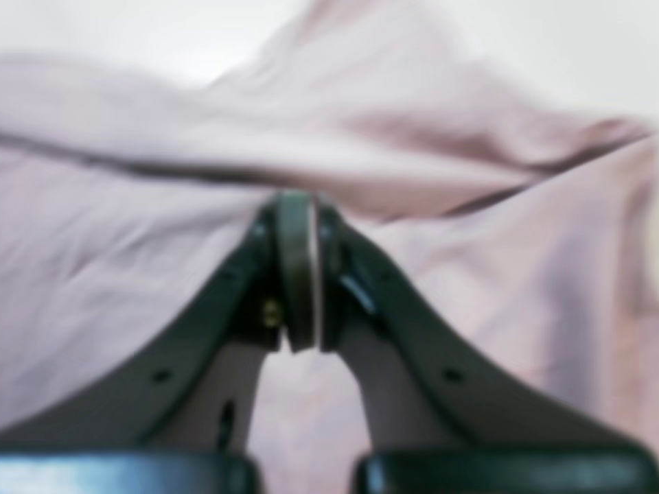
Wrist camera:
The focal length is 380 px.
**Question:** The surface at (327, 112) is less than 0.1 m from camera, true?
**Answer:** no

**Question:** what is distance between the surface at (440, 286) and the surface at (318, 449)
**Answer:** 95 mm

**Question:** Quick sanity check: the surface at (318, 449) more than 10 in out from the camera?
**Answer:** no

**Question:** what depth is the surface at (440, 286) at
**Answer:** 178 mm

